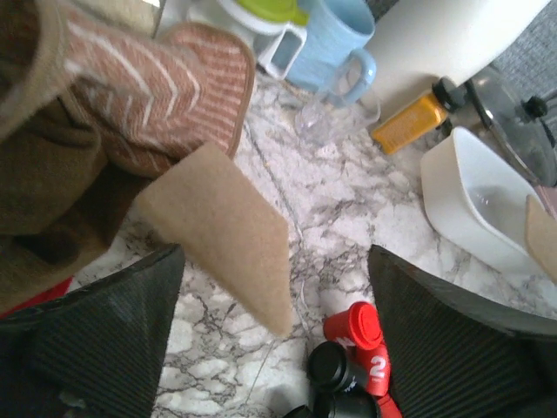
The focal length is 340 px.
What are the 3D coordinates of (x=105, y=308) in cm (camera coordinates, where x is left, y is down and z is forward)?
(4.3, 2.5, 8.5)

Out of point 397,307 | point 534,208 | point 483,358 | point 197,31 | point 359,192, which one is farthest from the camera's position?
point 534,208

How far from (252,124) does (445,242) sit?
0.999 ft

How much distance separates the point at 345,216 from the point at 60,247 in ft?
0.866

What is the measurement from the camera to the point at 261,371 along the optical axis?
0.243 m

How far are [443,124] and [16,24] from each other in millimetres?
602

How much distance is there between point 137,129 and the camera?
8.77 inches

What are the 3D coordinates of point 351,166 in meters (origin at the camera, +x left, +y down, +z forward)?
(-0.086, -0.051, 0.402)

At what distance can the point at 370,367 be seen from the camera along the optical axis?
0.884 feet

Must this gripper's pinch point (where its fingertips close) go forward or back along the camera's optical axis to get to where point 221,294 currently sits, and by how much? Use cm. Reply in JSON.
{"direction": "forward", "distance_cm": 9.9}

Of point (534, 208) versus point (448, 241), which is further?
point (534, 208)

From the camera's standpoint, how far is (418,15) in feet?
1.289

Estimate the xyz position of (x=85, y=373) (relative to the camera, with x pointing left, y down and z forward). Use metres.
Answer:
(0.043, 0.037, 0.076)

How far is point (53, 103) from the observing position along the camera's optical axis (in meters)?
0.161

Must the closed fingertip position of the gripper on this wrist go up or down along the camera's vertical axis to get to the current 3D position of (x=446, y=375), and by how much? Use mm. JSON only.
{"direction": "down", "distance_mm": 20}

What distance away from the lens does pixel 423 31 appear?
39.1 cm

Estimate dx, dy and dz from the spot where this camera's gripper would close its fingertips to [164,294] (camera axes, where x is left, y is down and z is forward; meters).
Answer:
(0.036, 0.014, -0.023)

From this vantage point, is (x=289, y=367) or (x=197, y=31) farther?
(x=197, y=31)

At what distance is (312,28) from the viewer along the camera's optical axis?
33.0 cm

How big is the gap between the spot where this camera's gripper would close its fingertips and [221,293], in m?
0.114

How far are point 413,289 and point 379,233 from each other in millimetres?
294

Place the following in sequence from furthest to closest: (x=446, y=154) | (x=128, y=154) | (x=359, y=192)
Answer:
(x=446, y=154) > (x=359, y=192) > (x=128, y=154)

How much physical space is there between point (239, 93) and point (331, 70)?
110mm

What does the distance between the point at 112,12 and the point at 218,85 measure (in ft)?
0.322

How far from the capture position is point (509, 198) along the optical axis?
0.545 metres

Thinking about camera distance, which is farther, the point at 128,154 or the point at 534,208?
the point at 534,208

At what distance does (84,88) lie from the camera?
8.40 inches
